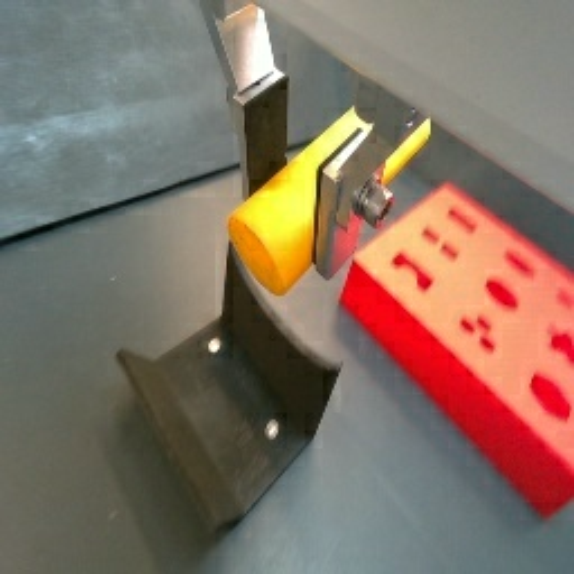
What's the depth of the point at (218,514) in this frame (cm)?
21.0 cm
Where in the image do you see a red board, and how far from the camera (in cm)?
(471,337), 32.0 cm
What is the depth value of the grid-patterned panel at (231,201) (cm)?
not visible
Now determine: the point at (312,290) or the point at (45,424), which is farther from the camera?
the point at (312,290)
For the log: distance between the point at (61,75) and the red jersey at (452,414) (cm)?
not visible
